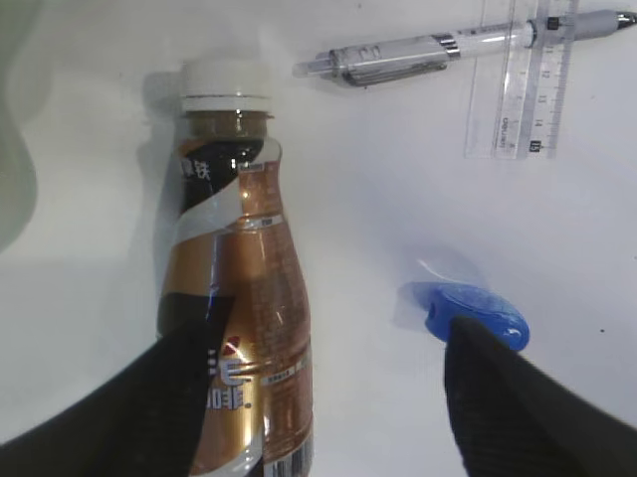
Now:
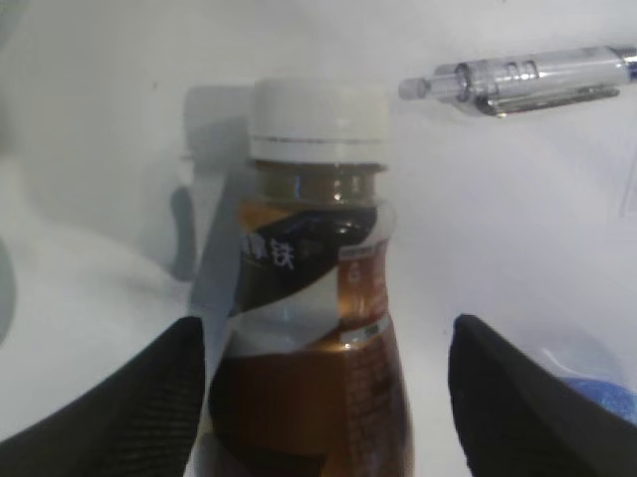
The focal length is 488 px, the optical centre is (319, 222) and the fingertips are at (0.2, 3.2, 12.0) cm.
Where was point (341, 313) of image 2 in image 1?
[242, 208]
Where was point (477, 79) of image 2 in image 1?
[340, 60]
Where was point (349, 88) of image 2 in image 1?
[243, 62]
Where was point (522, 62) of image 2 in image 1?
[370, 47]
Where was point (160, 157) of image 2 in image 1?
[128, 121]
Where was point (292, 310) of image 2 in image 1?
[210, 207]
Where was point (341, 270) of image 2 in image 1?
[241, 180]
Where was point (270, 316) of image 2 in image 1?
[197, 213]
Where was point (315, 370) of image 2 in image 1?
[226, 243]
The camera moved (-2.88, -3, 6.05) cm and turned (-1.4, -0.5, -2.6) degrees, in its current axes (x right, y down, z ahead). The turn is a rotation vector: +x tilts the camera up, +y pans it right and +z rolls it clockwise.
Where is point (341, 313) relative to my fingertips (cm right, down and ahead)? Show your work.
Same point in image 1: (242, 208)
Lens distortion: small
Without the rotation = (242, 208) rotated by (1.4, 0.5, 2.6) degrees = (247, 193)
Parallax in y = 193 − 313 = -120 px
Pixels from centre = 193 − 222 = -29 px
Depth = (focal length × move down − pixels from centre × move ahead) ÷ parallax = (488 × (-3) − (-29) × 6.05) ÷ (-120) = (-1464 − (-175.45)) ÷ (-120) = -1288.55 ÷ (-120) = 10.7 cm
Right of the camera = (x − centre x) × depth ÷ focal length = (341 − 319) × 10.7 ÷ 488 = 0.5 cm
Down from the camera = (y − centre y) × depth ÷ focal length = (313 − 222) × 10.7 ÷ 488 = 2.0 cm
Offset = (right, down, depth) − fingertips = (0.5, 2.0, 10.7) − (0.2, 3.2, 12.0) = (0.3, -1.2, -1.3) cm
Between the fingers? maybe
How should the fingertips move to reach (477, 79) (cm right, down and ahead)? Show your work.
Same point in image 1: (340, 60)
Lens distortion: small
Without the rotation = (340, 60) rotated by (1.4, 0.5, 2.6) degrees = (352, 48)
Parallax in x = 352 − 477 = -125 px
Pixels from centre = 352 − 319 = 33 px
Depth = (focal length × move right − pixels from centre × move ahead) ÷ parallax = (488 × (-2.88) − 33 × 6.05) ÷ (-125) = (-1405.44 − 199.65) ÷ (-125) = -1605.09 ÷ (-125) = 12.8 cm
Right of the camera = (x − centre x) × depth ÷ focal length = (477 − 319) × 12.8 ÷ 488 = 4.1 cm
Down from the camera = (y − centre y) × depth ÷ focal length = (79 − 222) × 12.8 ÷ 488 = -3.8 cm
Offset = (right, down, depth) − fingertips = (4.1, -3.8, 12.8) − (0.2, 3.2, 12.0) = (3.9, -7.0, 0.8) cm
Between the fingers? no
